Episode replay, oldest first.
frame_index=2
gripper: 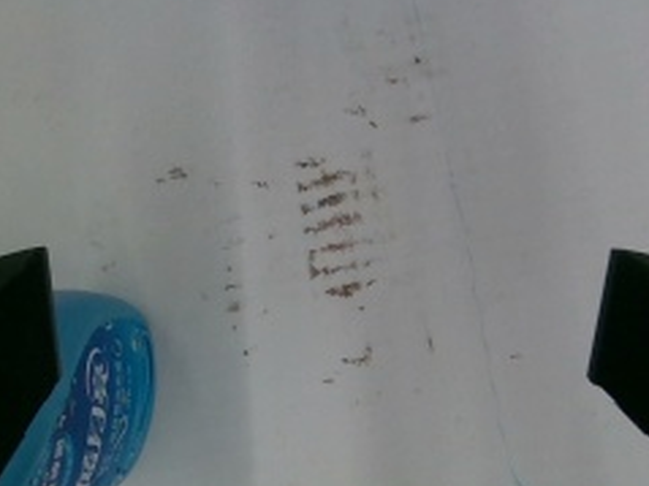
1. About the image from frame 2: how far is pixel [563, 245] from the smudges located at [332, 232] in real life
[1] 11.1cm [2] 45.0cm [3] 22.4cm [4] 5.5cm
[1] 11.1cm
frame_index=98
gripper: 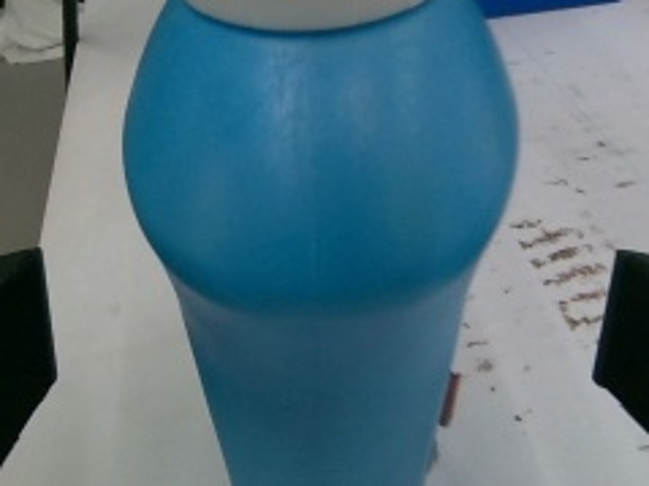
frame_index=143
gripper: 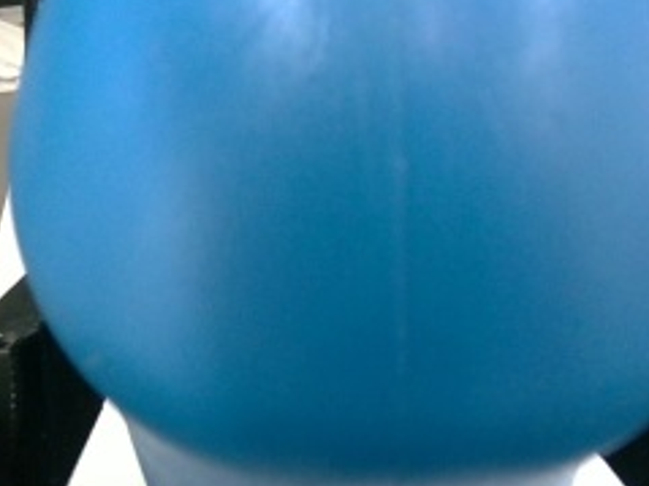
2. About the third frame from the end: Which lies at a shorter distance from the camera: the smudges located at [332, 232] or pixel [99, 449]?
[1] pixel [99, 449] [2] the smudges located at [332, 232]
[1] pixel [99, 449]
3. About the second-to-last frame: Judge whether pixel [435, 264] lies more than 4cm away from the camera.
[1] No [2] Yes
[2] Yes
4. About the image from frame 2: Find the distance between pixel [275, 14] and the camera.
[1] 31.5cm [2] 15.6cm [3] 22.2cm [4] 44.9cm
[1] 31.5cm
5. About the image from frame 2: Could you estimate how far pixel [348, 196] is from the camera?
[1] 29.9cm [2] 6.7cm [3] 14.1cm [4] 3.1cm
[1] 29.9cm
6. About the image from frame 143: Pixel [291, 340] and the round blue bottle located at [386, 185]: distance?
1.4cm.
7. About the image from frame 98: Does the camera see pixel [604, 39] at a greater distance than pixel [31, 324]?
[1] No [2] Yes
[2] Yes
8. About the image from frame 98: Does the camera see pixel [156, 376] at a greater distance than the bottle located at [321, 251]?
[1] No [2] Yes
[2] Yes
